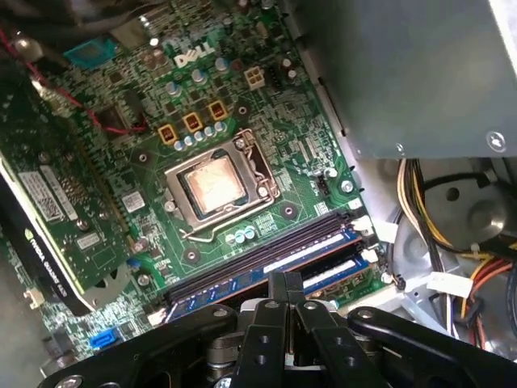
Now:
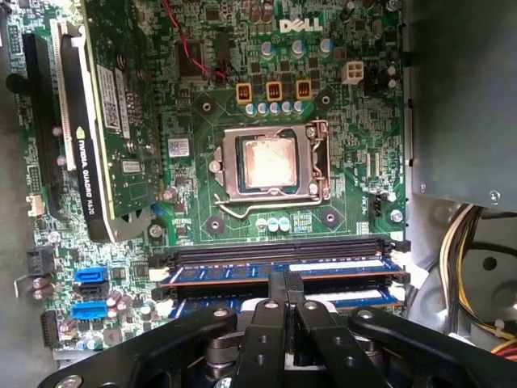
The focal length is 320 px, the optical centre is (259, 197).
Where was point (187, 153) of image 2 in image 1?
[142, 204]
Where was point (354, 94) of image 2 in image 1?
[265, 94]
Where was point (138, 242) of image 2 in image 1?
[133, 295]
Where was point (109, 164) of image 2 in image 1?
[62, 250]
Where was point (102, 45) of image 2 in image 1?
[19, 154]
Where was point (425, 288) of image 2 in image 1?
[402, 237]
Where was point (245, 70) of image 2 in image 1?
[162, 113]
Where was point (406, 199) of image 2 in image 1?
[351, 167]
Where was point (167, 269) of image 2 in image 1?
[163, 310]
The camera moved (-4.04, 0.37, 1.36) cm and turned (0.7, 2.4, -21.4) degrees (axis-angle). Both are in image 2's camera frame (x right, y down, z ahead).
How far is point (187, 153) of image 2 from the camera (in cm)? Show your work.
Same point in image 1: (142, 204)
Lens distortion: small
Corrected for the turn = (142, 204) rotated by (-0.7, -2.4, 21.4) degrees = (132, 162)
Parallax in x = 132 − 187 = -55 px
Pixels from centre = 132 − 259 = -127 px
Depth = (focal length × move right − pixels from centre × move ahead) / parallax = (320 × (-4.04) − (-127) × 1.36) / (-55) = (-1292.8 − (-172.72)) / (-55) = -1120.08 / (-55) = 20.4 cm
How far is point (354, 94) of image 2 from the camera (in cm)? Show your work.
Same point in image 1: (265, 94)
Lens distortion: small
Corrected for the turn = (265, 94) rotated by (-0.7, -2.4, 21.4) degrees = (288, 105)
Parallax in x = 288 − 354 = -66 px
Pixels from centre = 288 − 259 = 29 px
Depth = (focal length × move right − pixels from centre × move ahead) / parallax = (320 × (-4.04) − 29 × 1.36) / (-66) = (-1292.8 − 39.44) / (-66) = -1332.24 / (-66) = 20.2 cm
